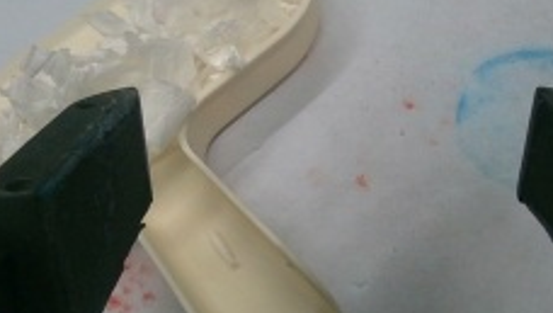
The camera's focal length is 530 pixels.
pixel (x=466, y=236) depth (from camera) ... 131 mm
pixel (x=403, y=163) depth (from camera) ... 146 mm
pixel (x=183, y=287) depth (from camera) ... 145 mm
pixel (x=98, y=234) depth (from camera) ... 82 mm
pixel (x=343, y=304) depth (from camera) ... 130 mm
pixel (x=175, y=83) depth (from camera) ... 152 mm
